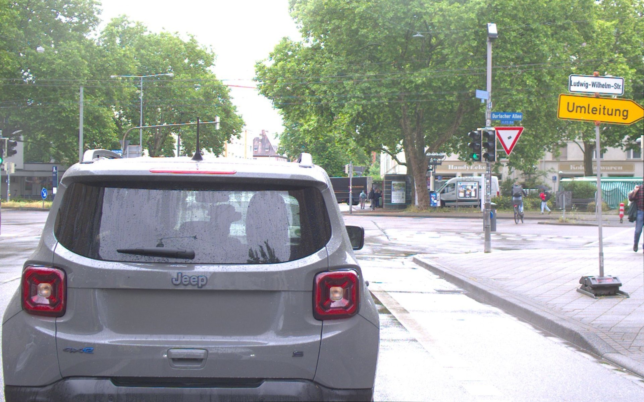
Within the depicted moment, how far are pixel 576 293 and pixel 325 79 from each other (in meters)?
57.3

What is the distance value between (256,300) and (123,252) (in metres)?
0.61

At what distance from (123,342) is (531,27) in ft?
221

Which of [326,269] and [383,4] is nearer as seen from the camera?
[326,269]

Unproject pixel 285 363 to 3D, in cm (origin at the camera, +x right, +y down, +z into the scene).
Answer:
(-15, 71, 490)

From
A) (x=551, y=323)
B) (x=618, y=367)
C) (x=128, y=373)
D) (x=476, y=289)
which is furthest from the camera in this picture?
(x=476, y=289)

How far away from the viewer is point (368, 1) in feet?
253

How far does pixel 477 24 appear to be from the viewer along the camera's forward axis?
2670 inches

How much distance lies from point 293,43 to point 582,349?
66345mm

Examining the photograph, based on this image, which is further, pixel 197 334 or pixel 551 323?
pixel 551 323

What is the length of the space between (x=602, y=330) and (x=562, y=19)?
62116mm

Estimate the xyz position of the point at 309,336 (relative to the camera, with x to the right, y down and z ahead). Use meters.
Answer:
(-0.05, 0.60, 4.98)

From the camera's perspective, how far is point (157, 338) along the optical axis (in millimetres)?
4894

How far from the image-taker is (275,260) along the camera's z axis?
196 inches

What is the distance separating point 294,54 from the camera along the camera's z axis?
76304 millimetres

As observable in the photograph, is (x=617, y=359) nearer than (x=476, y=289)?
Yes

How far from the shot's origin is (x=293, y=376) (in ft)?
16.2

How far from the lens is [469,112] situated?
250 ft

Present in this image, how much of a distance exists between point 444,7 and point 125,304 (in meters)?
65.6

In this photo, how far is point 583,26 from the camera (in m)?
70.8

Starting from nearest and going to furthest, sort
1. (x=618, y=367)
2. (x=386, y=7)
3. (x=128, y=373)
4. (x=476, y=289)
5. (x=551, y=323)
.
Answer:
1. (x=128, y=373)
2. (x=618, y=367)
3. (x=551, y=323)
4. (x=476, y=289)
5. (x=386, y=7)

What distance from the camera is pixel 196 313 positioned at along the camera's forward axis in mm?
4972

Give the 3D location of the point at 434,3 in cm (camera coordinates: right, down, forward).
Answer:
(694, -1162, 6953)
